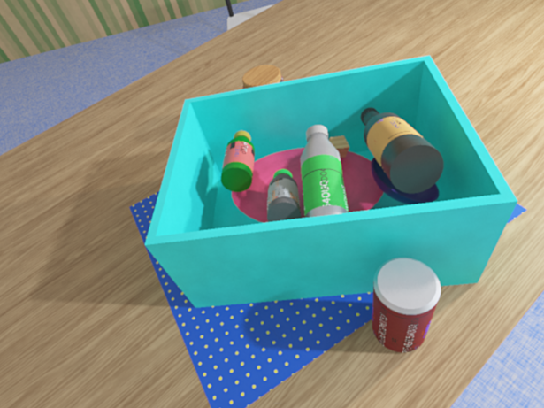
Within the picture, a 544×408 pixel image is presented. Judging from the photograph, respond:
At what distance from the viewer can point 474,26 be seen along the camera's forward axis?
906 millimetres

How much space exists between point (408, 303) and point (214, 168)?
44.8cm

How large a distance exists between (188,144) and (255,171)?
118mm

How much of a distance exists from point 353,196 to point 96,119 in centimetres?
77.8

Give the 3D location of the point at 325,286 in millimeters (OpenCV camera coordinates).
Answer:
(72, 113, 491)

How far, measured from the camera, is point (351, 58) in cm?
91.9

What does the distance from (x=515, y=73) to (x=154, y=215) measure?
2.557 ft

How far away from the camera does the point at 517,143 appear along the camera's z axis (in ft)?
2.067

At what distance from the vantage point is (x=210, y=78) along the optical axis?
3.268 ft

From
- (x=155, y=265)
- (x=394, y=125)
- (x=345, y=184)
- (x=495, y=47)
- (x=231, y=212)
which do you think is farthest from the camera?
(x=495, y=47)

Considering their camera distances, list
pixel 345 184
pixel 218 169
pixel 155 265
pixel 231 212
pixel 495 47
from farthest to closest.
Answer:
pixel 495 47 > pixel 218 169 > pixel 231 212 > pixel 155 265 > pixel 345 184

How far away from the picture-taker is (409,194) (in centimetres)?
52.0

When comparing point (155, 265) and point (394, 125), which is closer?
point (394, 125)

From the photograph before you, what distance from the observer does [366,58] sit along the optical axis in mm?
905

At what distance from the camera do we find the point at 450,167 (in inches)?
19.60

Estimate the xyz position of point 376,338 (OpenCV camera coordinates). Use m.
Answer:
(0.135, 0.174, 0.464)

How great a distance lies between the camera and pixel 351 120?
63.3 centimetres

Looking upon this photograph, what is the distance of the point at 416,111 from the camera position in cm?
62.0

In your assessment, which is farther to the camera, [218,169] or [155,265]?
[218,169]

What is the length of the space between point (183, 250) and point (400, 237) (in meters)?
0.251

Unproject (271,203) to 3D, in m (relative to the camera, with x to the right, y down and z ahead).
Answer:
(-0.001, -0.001, 0.455)

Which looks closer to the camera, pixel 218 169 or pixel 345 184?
pixel 345 184

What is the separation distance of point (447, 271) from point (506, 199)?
13.5 centimetres
